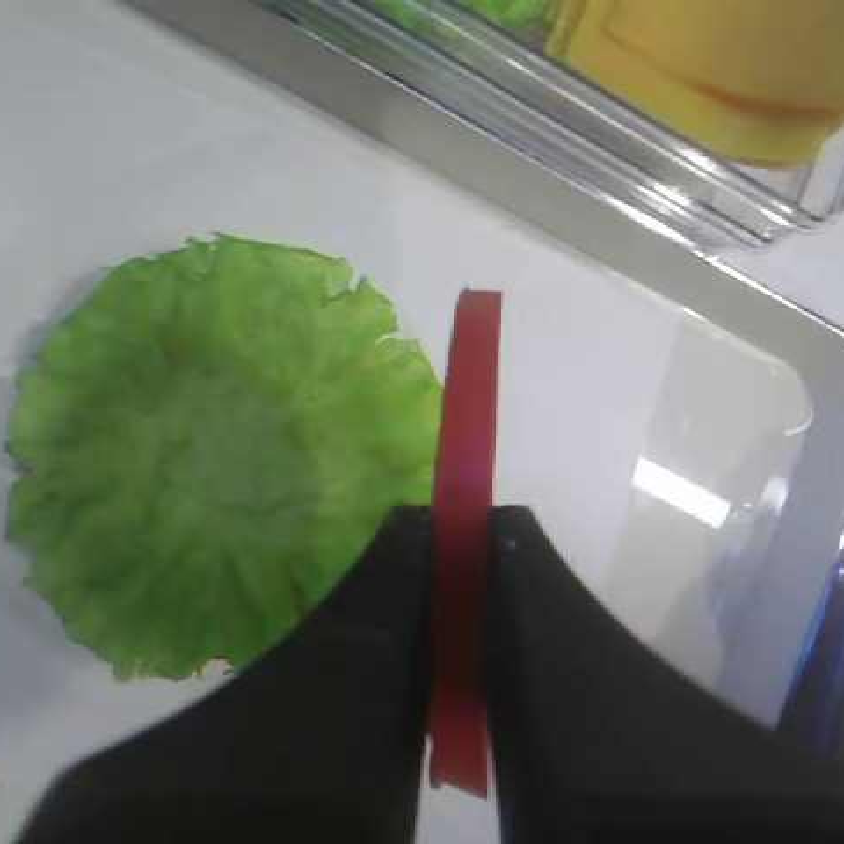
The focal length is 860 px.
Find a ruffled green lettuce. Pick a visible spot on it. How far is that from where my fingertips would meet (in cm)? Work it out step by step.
Where the fingertips would meet: pixel (460, 571), depth ≈ 12.2 cm
Ruffled green lettuce: pixel (225, 417), depth ≈ 23.3 cm
Forward = object depth − fingertip depth = 23.3 − 12.2 = 11.1 cm
Right of the fingertips ≈ -6.4 cm
Down from the fingertips ≈ -1.9 cm
Distance = √(forward² + right² + down²) = √(11.1² + (-6.4)² + (-1.9)²) = 13.0 cm
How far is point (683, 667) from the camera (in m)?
0.285
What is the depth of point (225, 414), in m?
0.233
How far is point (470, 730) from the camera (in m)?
0.116
